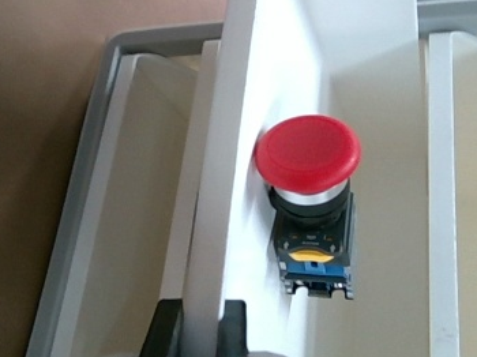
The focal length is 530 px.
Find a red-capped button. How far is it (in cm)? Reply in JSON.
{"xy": [307, 153], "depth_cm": 18.4}
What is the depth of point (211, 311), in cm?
14.4
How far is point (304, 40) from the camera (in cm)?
27.2
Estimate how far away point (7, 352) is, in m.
0.284
